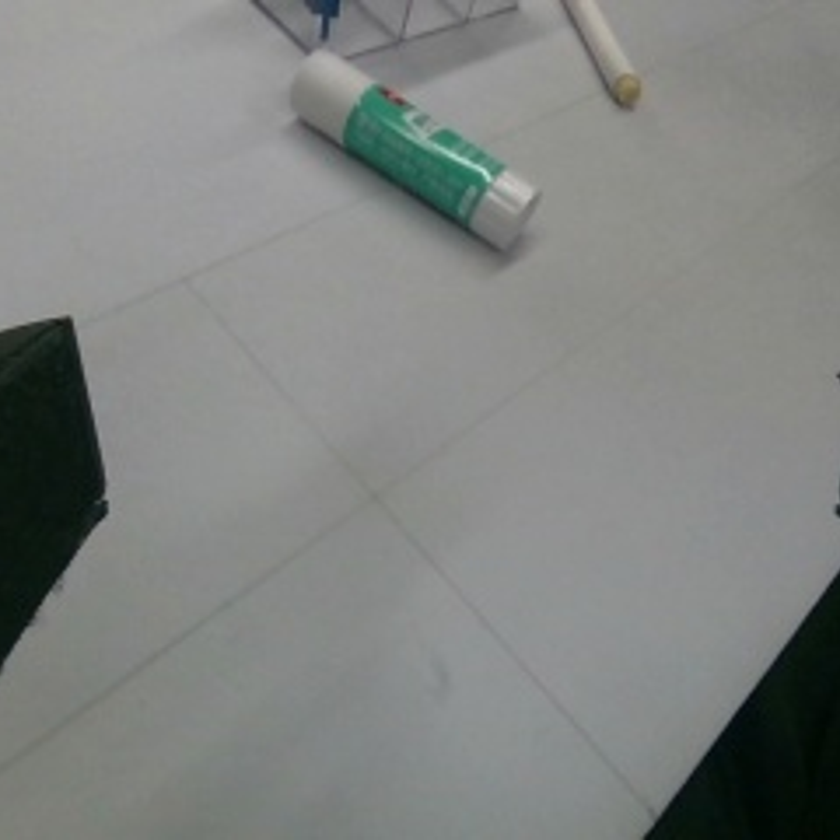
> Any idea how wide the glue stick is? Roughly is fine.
23 millimeters
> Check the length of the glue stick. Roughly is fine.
96 millimeters
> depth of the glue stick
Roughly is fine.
267 millimeters
